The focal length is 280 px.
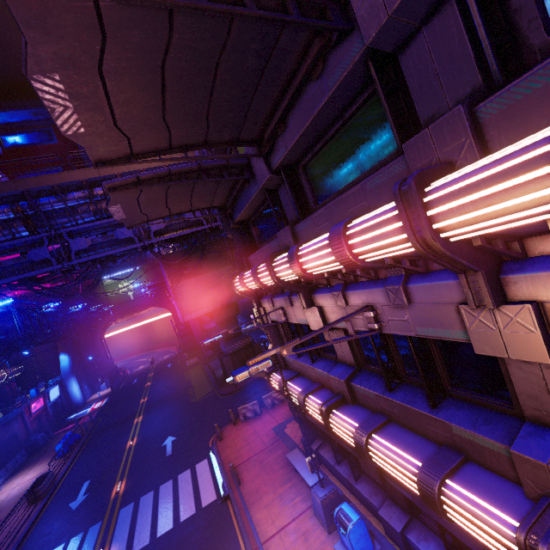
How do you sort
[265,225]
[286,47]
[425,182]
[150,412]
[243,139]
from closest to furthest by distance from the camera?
[425,182]
[286,47]
[243,139]
[265,225]
[150,412]

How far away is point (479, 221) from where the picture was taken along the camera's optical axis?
278 centimetres

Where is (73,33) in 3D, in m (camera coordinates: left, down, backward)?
(2.44, -2.93, -3.33)

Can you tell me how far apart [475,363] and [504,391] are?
56 centimetres

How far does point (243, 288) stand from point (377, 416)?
6.52 metres

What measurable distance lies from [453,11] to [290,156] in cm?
412

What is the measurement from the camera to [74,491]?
18328mm

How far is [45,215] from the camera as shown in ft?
55.0

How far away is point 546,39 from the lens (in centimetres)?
286

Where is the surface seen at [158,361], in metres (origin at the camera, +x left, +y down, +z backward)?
(23.75, 17.62, -56.09)

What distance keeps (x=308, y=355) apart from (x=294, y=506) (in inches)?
239

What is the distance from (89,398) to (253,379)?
34272mm

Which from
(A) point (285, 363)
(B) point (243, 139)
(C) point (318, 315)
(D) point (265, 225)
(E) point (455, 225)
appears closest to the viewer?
(E) point (455, 225)

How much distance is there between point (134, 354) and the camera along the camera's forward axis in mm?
78812

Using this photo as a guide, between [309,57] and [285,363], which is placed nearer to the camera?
[309,57]

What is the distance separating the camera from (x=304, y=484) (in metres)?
11.9

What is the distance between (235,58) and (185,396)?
30821 mm

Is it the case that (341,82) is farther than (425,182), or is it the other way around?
(341,82)

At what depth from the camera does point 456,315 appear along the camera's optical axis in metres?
4.21

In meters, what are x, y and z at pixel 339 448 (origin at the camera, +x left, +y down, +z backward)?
(-2.65, 7.18, -11.40)

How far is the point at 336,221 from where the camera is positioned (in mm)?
6012

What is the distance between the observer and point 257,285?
9570 mm

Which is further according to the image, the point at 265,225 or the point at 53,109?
the point at 265,225
